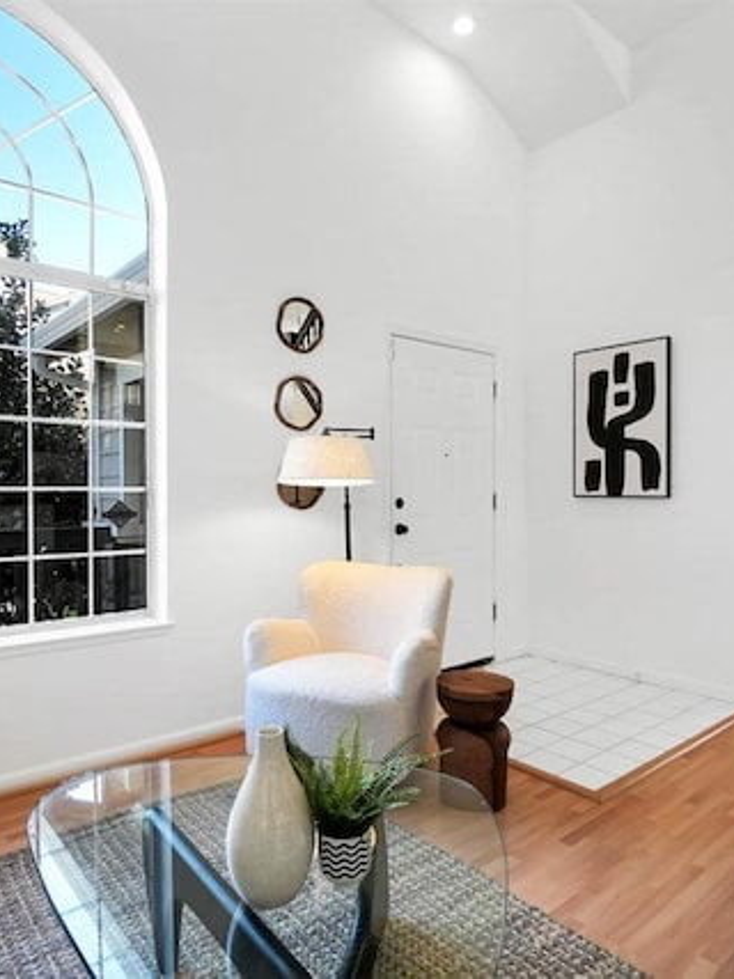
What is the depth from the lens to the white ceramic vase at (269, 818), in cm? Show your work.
Edge pixels: (269, 726), (269, 911)
True size across the line of sight ~ 34.2 cm
Apparent size = 911 - 726 = 185 px
Focal length ~ 670 px
Depth = focal length * true size / apparent size = 670 * 34.2 / 185 = 123.9 cm
